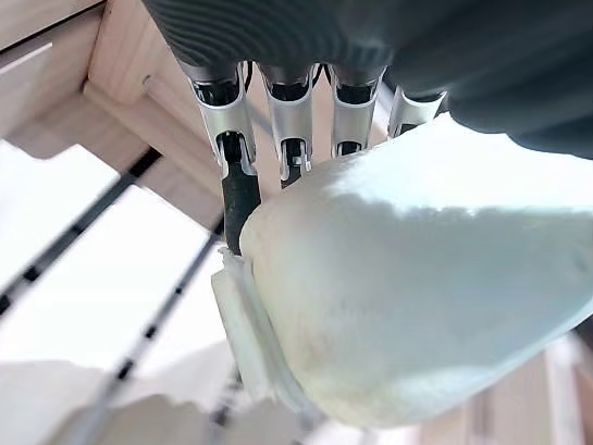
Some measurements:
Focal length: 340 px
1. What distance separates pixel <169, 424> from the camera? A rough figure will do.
Relative to the camera, pixel <169, 424> sits at a depth of 25 centimetres.
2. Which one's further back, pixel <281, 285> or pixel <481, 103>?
Depth comparison of pixel <281, 285> and pixel <481, 103>: the farther is pixel <281, 285>.
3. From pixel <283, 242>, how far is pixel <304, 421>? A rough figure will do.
From pixel <283, 242> to pixel <304, 421> it is 27 centimetres.
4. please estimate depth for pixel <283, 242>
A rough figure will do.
Pixel <283, 242> has a depth from the camera of 10 centimetres.
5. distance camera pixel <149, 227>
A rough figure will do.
The photo places pixel <149, 227> at a depth of 30 centimetres.
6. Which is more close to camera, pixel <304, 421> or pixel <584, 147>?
Of pixel <304, 421> and pixel <584, 147>, the lower depth value goes to pixel <584, 147>.
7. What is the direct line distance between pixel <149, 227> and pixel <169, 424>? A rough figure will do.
Between pixel <149, 227> and pixel <169, 424>, the distance is 15 centimetres.
